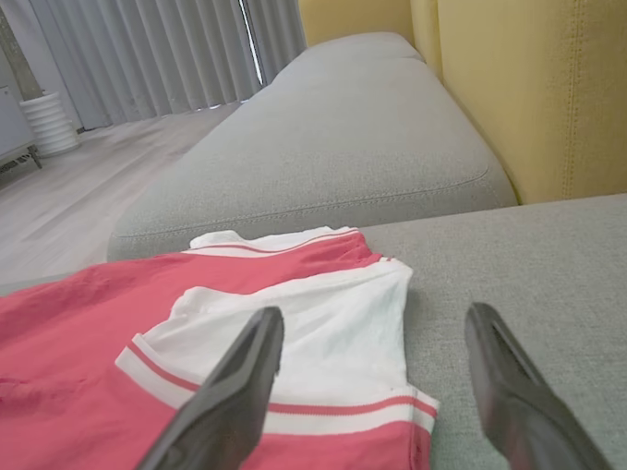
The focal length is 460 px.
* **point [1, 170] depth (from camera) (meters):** 3.2
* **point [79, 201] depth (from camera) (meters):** 2.1
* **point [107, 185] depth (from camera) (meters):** 2.3
